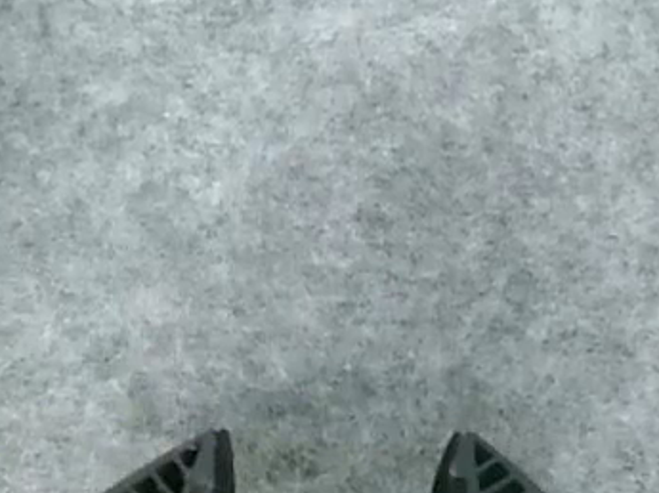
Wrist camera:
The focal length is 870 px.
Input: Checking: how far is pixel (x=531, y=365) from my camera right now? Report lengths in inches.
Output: approx. 6.5 in
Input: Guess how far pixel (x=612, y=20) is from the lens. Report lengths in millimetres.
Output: approx. 205 mm
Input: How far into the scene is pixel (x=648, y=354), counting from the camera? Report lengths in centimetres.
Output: approx. 16.9 cm
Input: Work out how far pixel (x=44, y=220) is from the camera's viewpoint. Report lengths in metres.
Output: approx. 0.173 m
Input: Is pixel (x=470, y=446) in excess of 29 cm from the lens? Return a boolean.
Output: false
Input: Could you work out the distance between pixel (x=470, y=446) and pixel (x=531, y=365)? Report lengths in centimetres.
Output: approx. 4.5 cm
